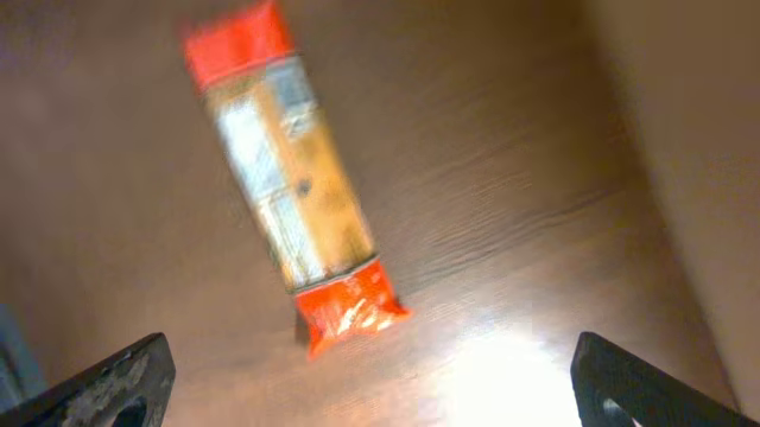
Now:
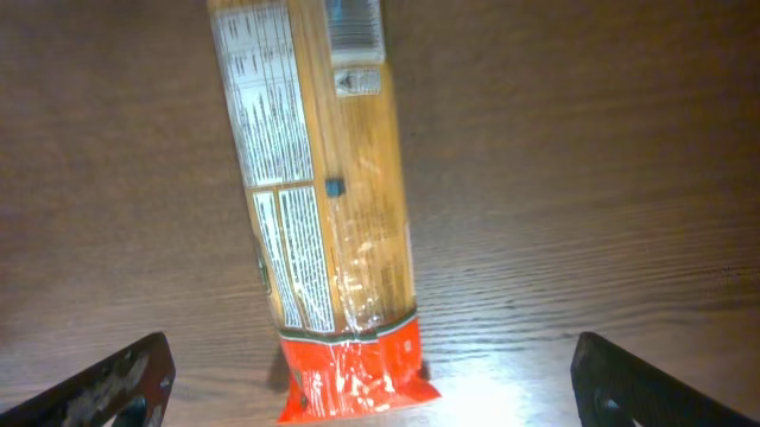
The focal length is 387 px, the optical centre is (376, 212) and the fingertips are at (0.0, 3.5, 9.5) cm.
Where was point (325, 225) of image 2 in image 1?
[302, 212]
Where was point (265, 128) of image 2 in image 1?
[255, 165]
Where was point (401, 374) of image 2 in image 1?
[376, 297]
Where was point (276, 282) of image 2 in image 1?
[282, 259]
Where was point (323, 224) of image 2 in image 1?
[301, 212]
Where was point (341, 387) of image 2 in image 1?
[338, 312]
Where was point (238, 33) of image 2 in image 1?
[230, 116]
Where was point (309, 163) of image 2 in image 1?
[284, 177]
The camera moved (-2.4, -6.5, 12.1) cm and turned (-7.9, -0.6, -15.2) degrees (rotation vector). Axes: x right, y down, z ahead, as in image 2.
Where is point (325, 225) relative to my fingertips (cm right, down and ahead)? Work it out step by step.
Same point in image 1: (302, 212)
Lens distortion: small
Without the rotation = (302, 212) rotated by (7.9, 0.6, 15.2) degrees = (315, 140)
Parallax in y = 140 - 225 = -85 px
Pixels from centre = 140 - 212 = -72 px
Depth = (focal length * move down - pixels from centre * move ahead) / parallax = (387 * (-6.5) - (-72) * 12.1) / (-85) = (-2515.5 - (-871.2)) / (-85) = -1644.3 / (-85) = 19.3 cm
Right of the camera = (x - centre x) * depth / focal length = (325 - 376) * 19.3 / 387 = -2.5 cm
Down from the camera = (y - centre y) * depth / focal length = (225 - 212) * 19.3 / 387 = 0.6 cm
From the fingertips = (right, down, depth) - fingertips = (-2.5, 0.6, 19.3) - (0.0, 3.5, 9.5) = (-2.5, -2.9, 9.8) cm
Between the fingers? no
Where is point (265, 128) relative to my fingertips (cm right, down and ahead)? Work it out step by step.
Same point in image 1: (255, 165)
Lens distortion: small
Without the rotation = (255, 165) rotated by (7.9, 0.6, 15.2) degrees = (280, 80)
Parallax in y = 80 - 128 = -48 px
Pixels from centre = 80 - 212 = -132 px
Depth = (focal length * move down - pixels from centre * move ahead) / parallax = (387 * (-6.5) - (-132) * 12.1) / (-48) = (-2515.5 - (-1597.2)) / (-48) = -918.3 / (-48) = 19.1 cm
Right of the camera = (x - centre x) * depth / focal length = (265 - 376) * 19.1 / 387 = -5.5 cm
Down from the camera = (y - centre y) * depth / focal length = (128 - 212) * 19.1 / 387 = -4.1 cm
From the fingertips = (right, down, depth) - fingertips = (-5.5, -4.1, 19.1) - (0.0, 3.5, 9.5) = (-5.5, -7.6, 9.6) cm
Between the fingers? no
